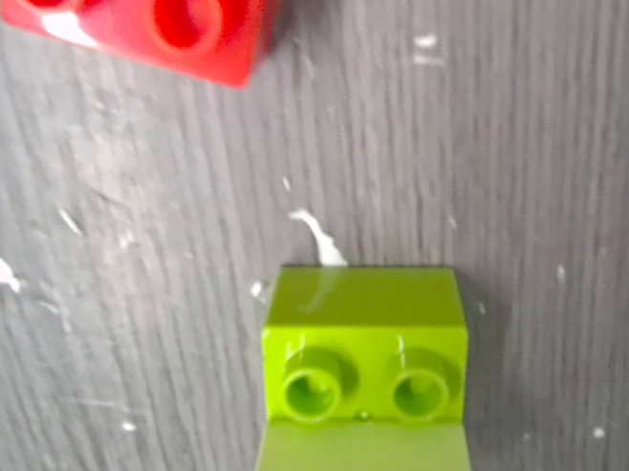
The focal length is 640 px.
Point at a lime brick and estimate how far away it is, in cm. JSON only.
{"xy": [365, 340], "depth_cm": 9.7}
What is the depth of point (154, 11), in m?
0.074
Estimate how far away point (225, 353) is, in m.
0.120
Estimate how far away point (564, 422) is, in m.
0.125
